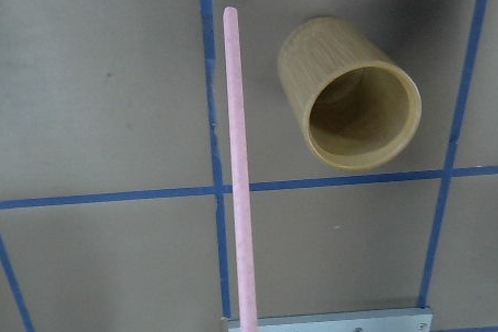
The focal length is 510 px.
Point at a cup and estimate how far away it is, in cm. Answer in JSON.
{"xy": [355, 102], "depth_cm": 44.4}
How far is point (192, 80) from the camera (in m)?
0.467
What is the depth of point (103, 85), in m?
0.467
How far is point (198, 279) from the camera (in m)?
0.589
